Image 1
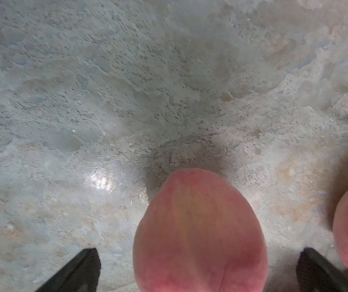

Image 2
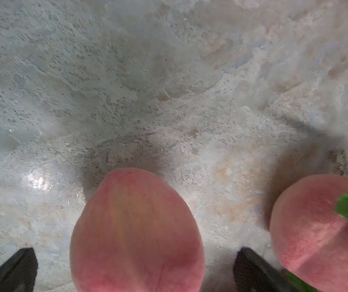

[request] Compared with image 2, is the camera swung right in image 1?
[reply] no
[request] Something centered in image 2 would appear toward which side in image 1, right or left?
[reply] right
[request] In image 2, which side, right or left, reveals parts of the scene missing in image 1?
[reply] right
